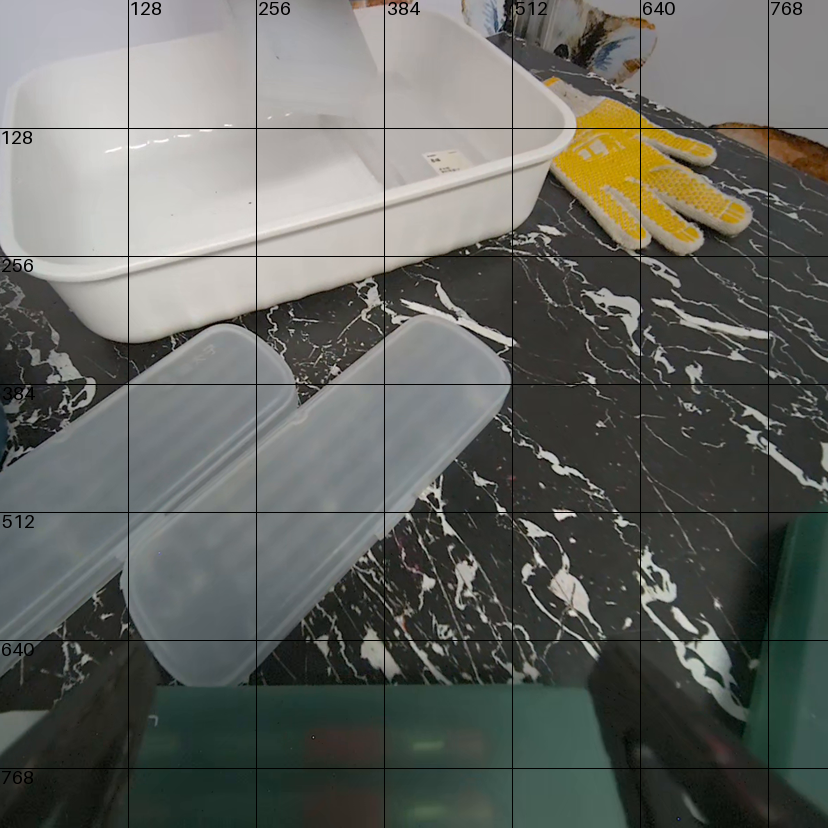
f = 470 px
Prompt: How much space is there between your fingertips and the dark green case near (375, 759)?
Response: 10 cm

